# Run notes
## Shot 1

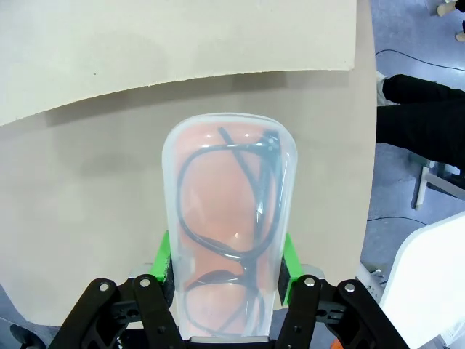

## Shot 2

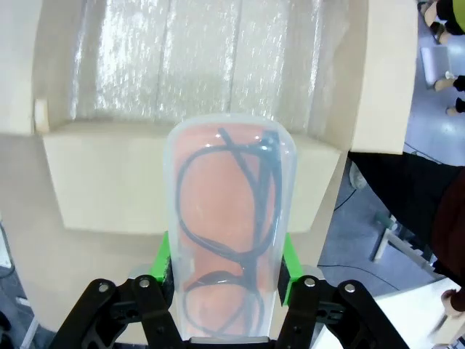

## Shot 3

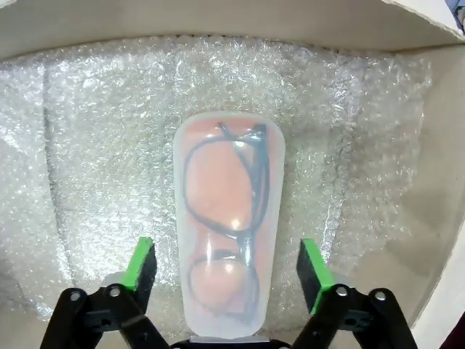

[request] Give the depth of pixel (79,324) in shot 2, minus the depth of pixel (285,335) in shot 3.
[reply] -15cm.
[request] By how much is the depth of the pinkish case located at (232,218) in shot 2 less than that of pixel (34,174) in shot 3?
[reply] 5cm.
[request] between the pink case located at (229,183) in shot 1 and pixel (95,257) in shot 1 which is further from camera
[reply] Pixel (95,257) in shot 1.
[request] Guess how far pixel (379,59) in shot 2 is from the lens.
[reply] About 26cm.
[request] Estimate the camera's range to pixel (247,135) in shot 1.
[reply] About 11cm.
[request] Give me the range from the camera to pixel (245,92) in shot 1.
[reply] About 26cm.
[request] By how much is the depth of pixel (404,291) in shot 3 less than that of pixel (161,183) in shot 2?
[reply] 17cm.
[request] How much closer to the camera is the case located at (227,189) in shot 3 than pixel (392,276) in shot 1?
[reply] 27cm.
